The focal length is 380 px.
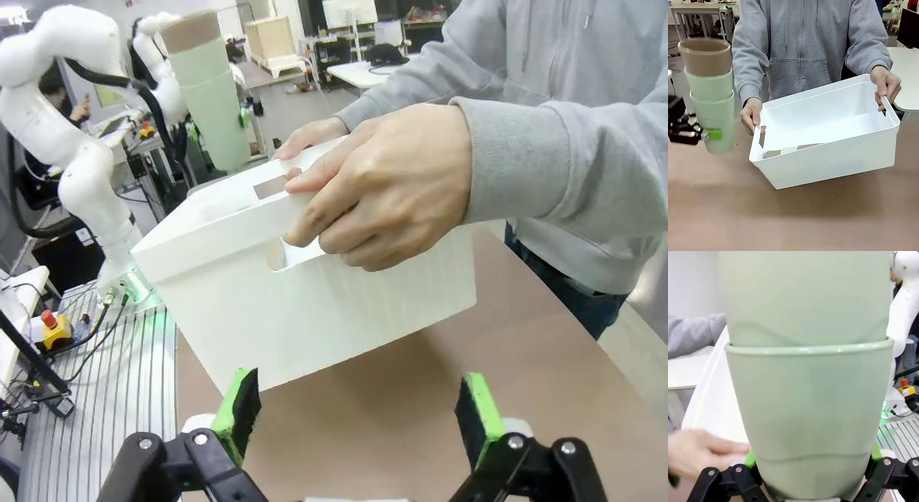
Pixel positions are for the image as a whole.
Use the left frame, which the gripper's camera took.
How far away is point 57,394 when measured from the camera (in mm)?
571

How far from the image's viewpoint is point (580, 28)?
1.086 ft

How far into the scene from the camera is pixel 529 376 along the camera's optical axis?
440 millimetres

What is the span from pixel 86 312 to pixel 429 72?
101.9 cm

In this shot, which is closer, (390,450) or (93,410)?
(390,450)

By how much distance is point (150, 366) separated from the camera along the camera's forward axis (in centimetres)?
73.3

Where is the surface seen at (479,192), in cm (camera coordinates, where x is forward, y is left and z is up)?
(21.3, -8.7, 4.1)

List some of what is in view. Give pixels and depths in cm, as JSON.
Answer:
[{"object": "basket", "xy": [312, 303], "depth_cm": 32.1}]

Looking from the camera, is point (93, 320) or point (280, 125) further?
point (280, 125)

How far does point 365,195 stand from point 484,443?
15.8cm

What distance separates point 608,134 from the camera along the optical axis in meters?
0.202

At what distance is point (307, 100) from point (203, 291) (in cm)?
511.8

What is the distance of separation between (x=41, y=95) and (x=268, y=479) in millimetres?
823

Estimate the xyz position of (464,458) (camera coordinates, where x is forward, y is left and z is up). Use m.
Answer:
(0.378, -0.151, -0.230)

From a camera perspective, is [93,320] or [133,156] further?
[133,156]

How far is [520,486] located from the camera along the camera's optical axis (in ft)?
0.271

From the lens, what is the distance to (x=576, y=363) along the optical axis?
0.434m

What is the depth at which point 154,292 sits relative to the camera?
2.937 ft
